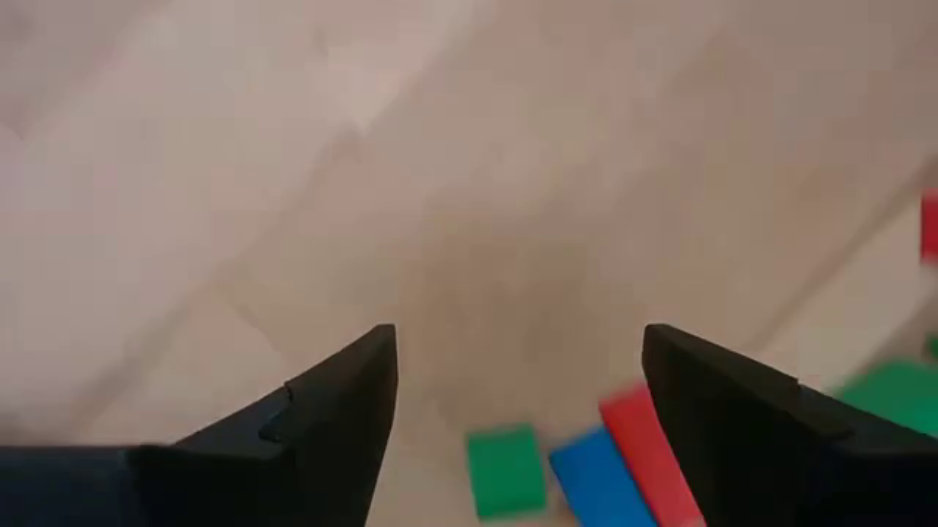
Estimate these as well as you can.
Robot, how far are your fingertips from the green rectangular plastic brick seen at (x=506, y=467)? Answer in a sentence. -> The Euclidean distance from the gripper fingertips to the green rectangular plastic brick seen at (x=506, y=467) is 12.2 centimetres.
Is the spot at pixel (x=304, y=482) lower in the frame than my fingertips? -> Yes.
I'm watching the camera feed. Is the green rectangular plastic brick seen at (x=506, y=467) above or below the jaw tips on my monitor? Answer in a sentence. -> The green rectangular plastic brick seen at (x=506, y=467) appears below the jaw tips in the 2D image.
